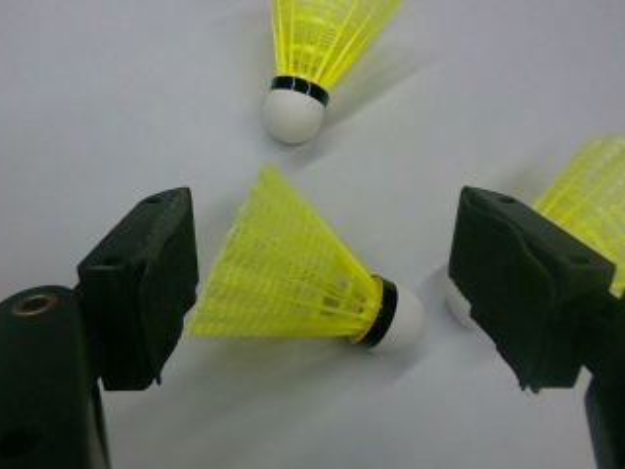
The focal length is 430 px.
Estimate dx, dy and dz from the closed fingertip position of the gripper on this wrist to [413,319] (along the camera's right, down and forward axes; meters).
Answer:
(0.030, 0.028, 0.040)

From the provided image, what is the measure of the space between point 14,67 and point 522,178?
253 millimetres

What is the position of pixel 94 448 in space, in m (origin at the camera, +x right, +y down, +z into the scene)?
(-0.026, 0.025, 0.049)

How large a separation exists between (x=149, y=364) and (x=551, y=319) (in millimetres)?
73

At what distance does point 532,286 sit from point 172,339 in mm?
71

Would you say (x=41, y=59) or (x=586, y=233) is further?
(x=41, y=59)

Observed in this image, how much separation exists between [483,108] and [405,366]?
13.5cm

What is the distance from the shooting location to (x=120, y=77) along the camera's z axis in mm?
206

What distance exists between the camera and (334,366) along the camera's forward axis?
16.6 cm

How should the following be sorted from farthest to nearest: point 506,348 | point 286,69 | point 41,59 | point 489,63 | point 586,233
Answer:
point 489,63 > point 41,59 > point 286,69 > point 586,233 > point 506,348

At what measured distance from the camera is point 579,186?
154 mm

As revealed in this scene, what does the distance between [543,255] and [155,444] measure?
0.142m

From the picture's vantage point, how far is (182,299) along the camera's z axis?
93mm

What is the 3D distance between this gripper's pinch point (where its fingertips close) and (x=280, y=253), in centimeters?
2.3

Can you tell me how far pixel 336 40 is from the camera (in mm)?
178

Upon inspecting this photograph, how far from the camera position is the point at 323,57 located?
180mm

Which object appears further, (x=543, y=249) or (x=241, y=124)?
(x=241, y=124)

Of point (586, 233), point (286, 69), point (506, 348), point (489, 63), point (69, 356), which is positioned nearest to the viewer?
point (69, 356)

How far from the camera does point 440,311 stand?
17.7 centimetres

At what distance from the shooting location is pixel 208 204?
18.6cm

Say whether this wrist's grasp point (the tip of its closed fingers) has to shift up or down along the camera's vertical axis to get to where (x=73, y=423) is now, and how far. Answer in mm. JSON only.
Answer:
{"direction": "down", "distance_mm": 21}

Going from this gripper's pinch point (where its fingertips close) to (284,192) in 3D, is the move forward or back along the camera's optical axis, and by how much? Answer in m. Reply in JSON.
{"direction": "forward", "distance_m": 0.023}

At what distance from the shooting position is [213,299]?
12.1cm

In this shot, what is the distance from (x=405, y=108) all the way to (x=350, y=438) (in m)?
0.153

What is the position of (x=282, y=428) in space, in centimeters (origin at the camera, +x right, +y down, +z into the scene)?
(-1.1, 7.2, 15.6)

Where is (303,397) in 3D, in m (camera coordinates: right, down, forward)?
(-0.003, 0.062, 0.161)
